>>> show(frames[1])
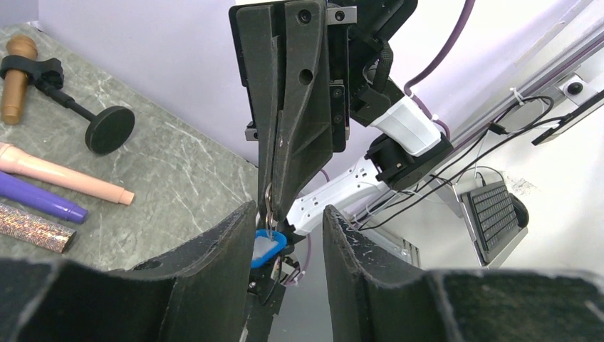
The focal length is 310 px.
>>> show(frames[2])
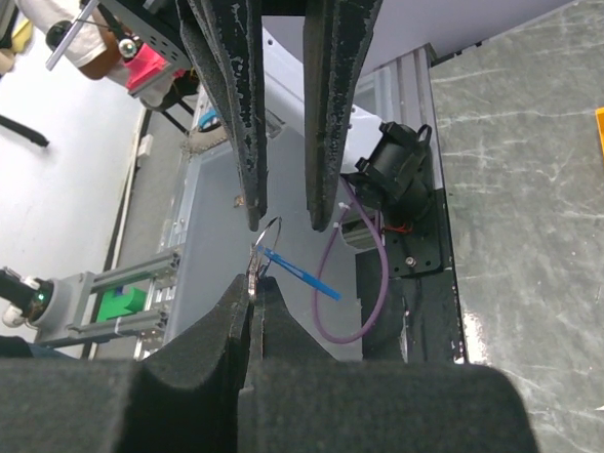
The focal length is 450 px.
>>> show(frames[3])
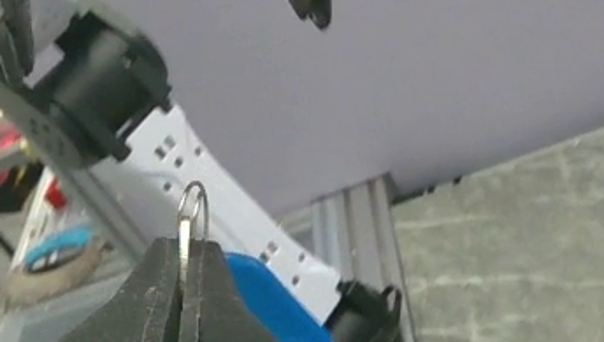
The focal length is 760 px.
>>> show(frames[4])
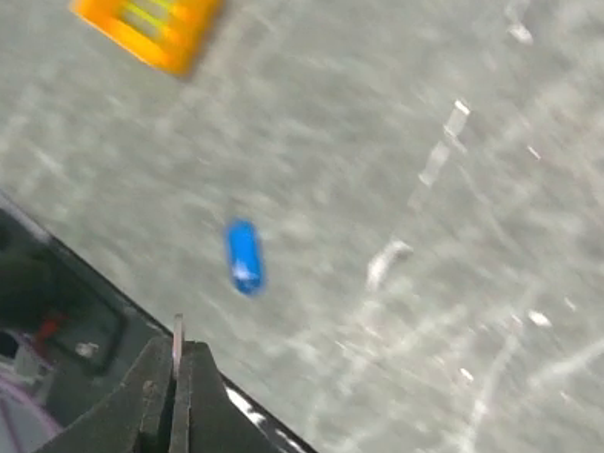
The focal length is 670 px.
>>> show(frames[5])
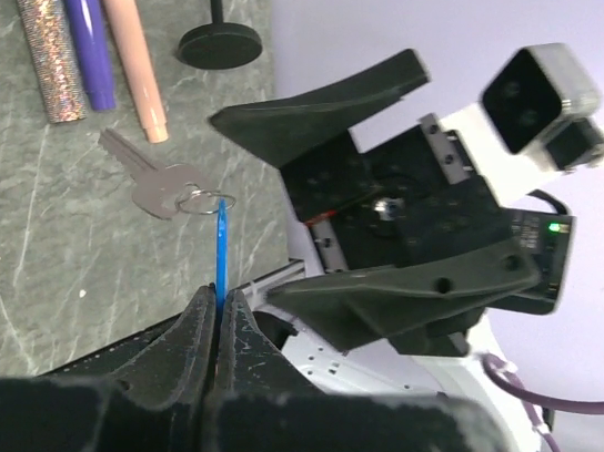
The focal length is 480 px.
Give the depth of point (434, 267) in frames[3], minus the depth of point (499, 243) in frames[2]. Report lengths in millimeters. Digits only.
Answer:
241
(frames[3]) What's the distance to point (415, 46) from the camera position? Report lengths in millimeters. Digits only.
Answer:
783
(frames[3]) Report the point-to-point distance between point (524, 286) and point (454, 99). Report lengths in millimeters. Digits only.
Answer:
218
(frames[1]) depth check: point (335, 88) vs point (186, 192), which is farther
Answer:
point (186, 192)
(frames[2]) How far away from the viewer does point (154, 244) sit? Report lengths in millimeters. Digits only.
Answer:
2338
